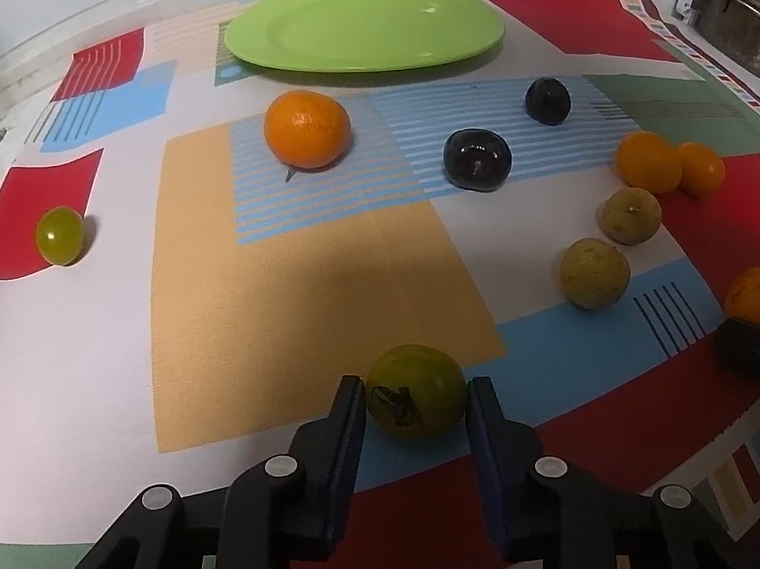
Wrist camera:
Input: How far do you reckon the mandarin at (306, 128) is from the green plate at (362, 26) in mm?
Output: Around 187 mm.
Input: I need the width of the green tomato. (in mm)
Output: Around 28 mm.
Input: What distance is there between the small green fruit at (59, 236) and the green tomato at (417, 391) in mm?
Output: Around 175 mm.
